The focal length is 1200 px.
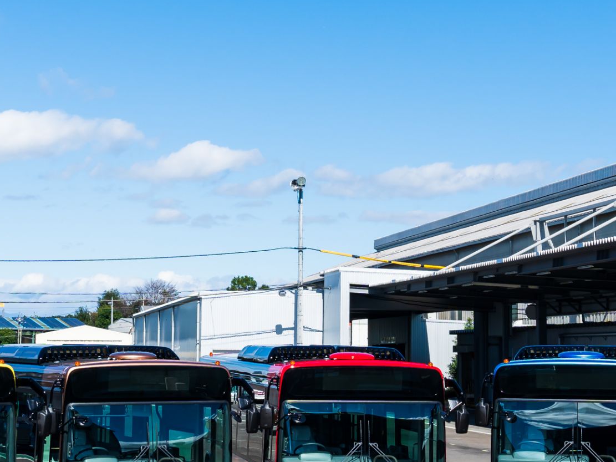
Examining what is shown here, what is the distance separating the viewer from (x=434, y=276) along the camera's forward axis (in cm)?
4692

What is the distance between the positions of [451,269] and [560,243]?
4144mm

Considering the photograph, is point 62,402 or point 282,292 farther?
point 282,292

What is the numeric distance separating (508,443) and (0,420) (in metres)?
6.42

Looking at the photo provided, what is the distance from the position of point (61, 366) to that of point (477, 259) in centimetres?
3873

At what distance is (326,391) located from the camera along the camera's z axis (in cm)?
1572

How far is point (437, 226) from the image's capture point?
255 ft

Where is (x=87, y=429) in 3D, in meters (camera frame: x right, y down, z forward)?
(-2.67, 2.40, 14.56)

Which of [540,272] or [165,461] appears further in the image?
[540,272]

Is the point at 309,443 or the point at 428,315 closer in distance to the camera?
the point at 309,443

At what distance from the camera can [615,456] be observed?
50.4 ft

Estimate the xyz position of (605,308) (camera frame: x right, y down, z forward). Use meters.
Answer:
(13.27, 3.46, 53.95)

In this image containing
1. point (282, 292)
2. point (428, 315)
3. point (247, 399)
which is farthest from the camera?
point (428, 315)

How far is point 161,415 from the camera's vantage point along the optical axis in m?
14.8

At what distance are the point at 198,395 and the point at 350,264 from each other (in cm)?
6031

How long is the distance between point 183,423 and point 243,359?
36.7 ft

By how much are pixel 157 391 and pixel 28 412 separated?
62.2 inches

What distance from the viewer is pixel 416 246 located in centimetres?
7526

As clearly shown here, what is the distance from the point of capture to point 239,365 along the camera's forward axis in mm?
25121

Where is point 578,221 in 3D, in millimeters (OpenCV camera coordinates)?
(9263, -324, 41470)

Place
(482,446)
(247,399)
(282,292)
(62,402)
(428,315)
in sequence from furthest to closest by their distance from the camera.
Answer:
(428,315) > (282,292) > (482,446) > (247,399) > (62,402)

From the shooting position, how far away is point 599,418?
15536mm

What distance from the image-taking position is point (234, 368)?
23.7 m
